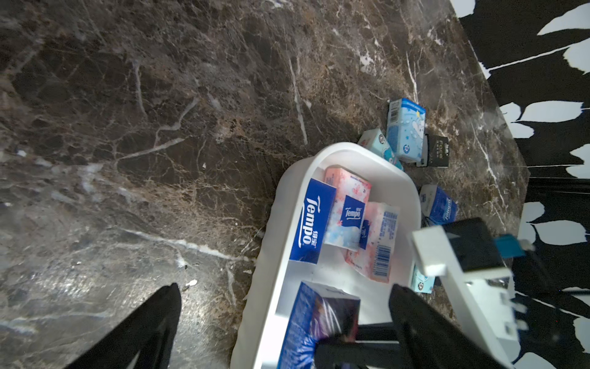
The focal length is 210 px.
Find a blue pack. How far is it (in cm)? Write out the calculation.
Pixel: (311, 220)
Edge pixels: (302, 261), (323, 183)
Size in pixels = sqrt((323 - 302)^2 + (261 - 183)^2) = 81 px
Real size ≈ 7.0 cm
Distance = focal length * real size / size in pixels = 210 * 7.0 / 81 = 18.1 cm
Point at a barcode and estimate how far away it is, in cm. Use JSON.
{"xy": [382, 261], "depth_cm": 20.9}
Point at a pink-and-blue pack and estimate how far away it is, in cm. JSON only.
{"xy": [348, 211], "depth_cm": 21.2}
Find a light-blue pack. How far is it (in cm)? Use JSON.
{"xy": [406, 128], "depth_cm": 27.3}
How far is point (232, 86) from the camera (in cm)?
18.6
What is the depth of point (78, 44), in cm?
13.6
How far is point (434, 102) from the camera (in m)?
0.356
